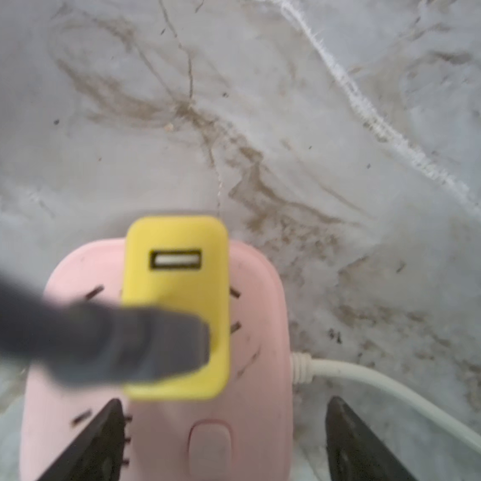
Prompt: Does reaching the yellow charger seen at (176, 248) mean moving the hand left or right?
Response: left

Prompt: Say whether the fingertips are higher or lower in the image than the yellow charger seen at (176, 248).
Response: lower

